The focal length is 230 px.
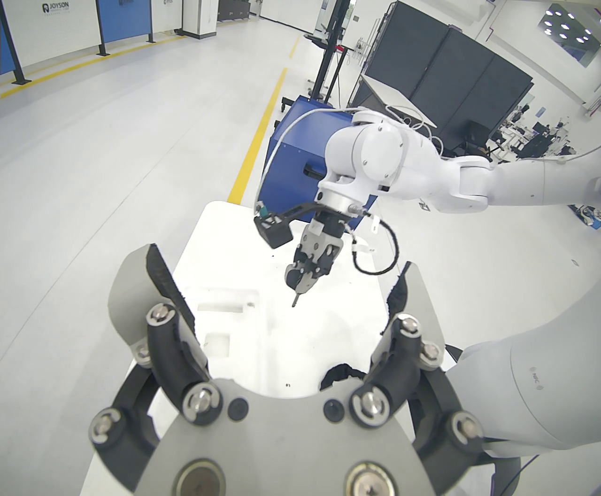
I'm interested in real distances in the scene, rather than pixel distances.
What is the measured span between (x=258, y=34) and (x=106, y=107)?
5894 millimetres

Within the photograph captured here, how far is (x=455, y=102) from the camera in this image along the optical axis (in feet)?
11.071

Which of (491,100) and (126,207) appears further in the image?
(491,100)

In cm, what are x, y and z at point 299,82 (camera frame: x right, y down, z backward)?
(22.1, -314.1, -405.6)

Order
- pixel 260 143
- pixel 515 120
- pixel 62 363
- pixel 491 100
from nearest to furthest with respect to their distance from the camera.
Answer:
pixel 62 363 → pixel 260 143 → pixel 491 100 → pixel 515 120

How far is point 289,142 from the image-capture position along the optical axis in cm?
71.8

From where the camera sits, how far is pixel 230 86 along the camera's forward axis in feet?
10.273

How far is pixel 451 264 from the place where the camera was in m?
2.006

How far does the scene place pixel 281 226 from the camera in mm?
292

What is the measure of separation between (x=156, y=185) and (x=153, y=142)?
0.610m

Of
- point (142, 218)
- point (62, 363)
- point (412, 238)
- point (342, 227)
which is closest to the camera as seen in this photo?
point (342, 227)

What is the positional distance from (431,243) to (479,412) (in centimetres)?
200.1

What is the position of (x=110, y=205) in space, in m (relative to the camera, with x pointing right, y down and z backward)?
(-1.108, -0.293, -1.358)

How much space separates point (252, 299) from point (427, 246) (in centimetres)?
208.9

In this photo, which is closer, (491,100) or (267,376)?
(267,376)

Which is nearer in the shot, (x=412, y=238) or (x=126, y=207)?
(x=126, y=207)

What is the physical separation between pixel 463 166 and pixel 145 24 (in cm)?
545.1

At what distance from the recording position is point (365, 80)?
2583 mm

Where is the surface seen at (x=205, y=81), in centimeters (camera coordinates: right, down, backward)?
(-116.1, -241.8, -306.7)

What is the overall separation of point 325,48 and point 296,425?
10.118 feet

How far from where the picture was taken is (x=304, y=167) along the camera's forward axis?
2.426ft

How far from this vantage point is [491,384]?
42.0cm

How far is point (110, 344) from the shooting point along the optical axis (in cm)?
91.7
